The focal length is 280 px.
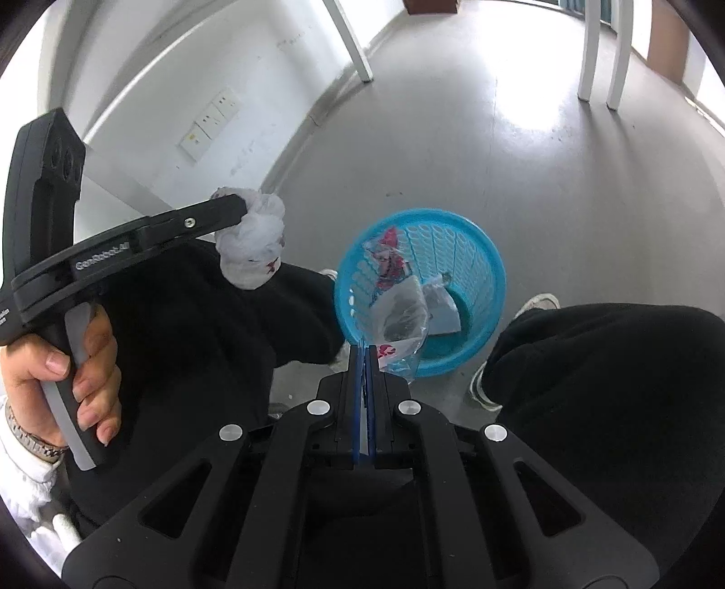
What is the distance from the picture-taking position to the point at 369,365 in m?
0.11

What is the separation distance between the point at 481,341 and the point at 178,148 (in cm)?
83.1

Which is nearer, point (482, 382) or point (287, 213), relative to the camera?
point (482, 382)

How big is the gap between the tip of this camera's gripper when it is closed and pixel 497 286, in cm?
31.6

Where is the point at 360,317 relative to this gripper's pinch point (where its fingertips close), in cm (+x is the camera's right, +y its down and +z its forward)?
(-0.1, 1.3, 34.0)

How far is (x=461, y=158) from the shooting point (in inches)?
29.88

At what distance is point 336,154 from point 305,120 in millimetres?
249

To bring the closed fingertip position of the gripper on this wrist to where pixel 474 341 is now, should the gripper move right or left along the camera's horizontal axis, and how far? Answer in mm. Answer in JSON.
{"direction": "right", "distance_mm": 156}

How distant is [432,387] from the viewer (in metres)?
0.58

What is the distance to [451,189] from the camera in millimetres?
734

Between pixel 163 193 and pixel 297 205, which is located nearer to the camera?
pixel 163 193

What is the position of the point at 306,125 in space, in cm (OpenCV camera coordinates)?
(-22.5, -67.0, 99.4)

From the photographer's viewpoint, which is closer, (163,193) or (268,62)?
(163,193)

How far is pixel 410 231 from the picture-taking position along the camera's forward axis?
0.49 metres

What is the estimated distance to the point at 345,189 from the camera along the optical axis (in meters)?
0.86

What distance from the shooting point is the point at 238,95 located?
2.197ft

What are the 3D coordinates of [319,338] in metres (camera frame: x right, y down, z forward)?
(-0.073, 0.090, 0.485)

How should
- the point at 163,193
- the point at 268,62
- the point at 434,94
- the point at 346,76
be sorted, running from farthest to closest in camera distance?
the point at 346,76, the point at 434,94, the point at 268,62, the point at 163,193

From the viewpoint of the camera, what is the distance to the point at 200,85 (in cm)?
53.4

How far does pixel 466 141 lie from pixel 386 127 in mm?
307

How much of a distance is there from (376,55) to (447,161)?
3.463 feet

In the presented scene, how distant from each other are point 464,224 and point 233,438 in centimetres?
43.2

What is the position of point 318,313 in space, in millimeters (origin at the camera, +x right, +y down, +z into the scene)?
(-75, 46, 486)

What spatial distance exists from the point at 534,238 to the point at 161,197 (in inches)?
38.67

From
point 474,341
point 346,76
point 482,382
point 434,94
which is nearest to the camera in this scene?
point 474,341

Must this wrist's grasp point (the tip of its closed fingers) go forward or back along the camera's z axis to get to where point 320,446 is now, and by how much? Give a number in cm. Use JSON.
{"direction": "back", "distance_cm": 6.0}

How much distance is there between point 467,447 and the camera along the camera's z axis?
6.7 centimetres
